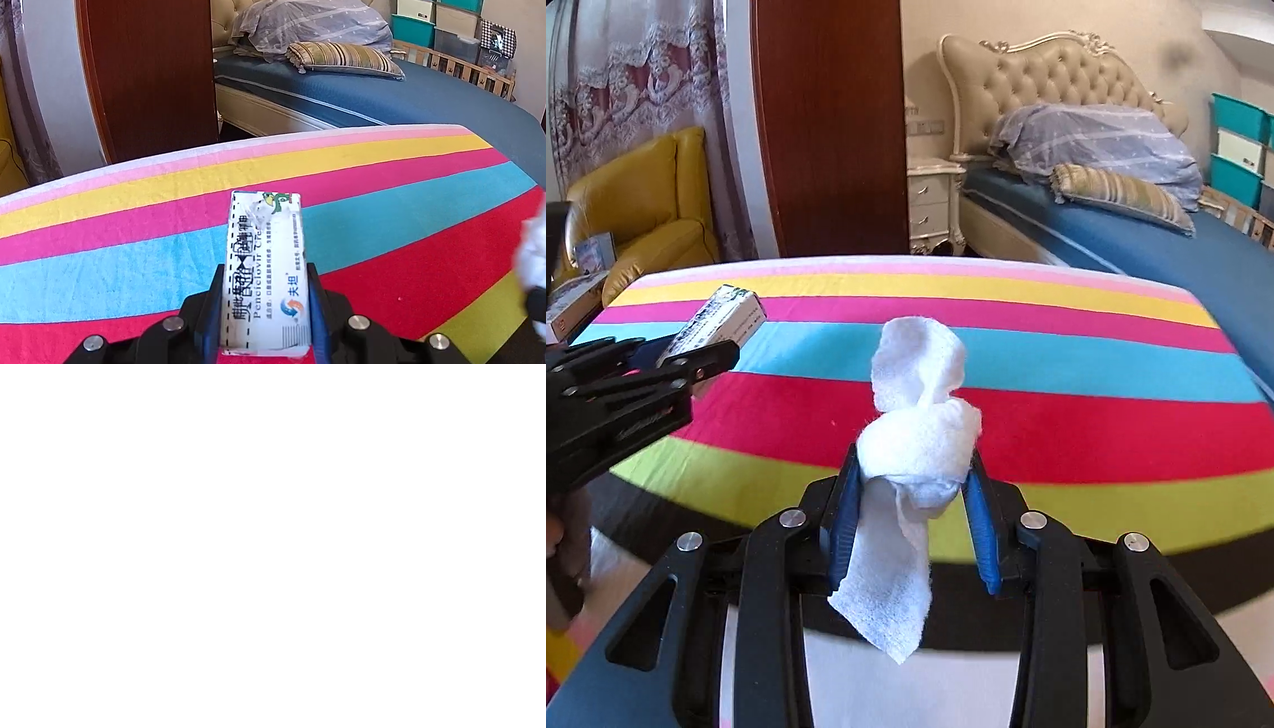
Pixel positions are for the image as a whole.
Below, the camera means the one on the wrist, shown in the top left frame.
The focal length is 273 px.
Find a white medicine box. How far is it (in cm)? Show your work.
Pixel: (266, 251)
Opposite edges: (223, 272), (307, 275)
Size in pixels = √((307 - 223)² + (275 - 272)²) = 84 px
Actual size ≈ 3.2 cm
Distance = focal length · actual size / size in pixels = 273 · 3.2 / 84 = 10.4 cm
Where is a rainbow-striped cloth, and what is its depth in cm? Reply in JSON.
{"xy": [135, 264], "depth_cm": 17.4}
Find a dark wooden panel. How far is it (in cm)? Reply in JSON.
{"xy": [149, 35], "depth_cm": 40.5}
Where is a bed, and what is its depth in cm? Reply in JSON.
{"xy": [400, 101], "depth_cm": 87.1}
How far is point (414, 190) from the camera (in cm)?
23.9
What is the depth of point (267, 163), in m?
0.271
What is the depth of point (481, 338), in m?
0.121
